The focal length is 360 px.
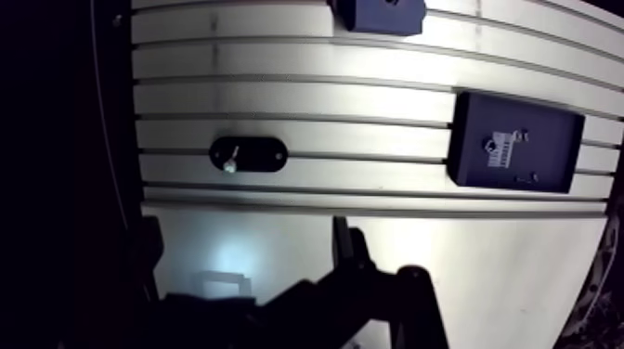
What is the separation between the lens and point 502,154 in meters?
0.452

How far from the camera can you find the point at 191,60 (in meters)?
0.428

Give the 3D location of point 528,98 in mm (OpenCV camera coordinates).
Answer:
(316, -123, 429)

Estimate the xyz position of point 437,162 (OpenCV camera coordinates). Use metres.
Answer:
(0.180, -0.030, 0.472)

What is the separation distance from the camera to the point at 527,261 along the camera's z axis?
20.06 inches

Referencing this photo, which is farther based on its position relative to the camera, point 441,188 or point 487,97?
point 441,188

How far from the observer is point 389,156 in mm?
472

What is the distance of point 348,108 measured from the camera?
17.53 inches

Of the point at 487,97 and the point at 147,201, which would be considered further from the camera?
the point at 147,201

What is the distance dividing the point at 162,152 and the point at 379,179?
30.6cm

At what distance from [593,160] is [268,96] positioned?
53.5 centimetres

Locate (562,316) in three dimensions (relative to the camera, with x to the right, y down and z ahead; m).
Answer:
(0.523, 0.273, 0.557)

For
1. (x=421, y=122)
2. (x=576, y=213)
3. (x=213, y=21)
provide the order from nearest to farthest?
(x=213, y=21)
(x=421, y=122)
(x=576, y=213)

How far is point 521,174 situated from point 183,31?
517 millimetres

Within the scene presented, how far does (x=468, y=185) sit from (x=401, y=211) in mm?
103

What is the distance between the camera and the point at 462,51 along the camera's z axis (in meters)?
0.417

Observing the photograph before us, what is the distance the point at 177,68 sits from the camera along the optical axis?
0.431 meters

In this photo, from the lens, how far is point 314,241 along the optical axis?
19.74 inches

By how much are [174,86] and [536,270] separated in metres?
0.647

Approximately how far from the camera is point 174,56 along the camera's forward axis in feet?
1.395

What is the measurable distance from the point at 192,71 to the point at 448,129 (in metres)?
0.348

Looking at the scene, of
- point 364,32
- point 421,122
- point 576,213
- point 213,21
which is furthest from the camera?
point 576,213

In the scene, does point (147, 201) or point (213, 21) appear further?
point (147, 201)
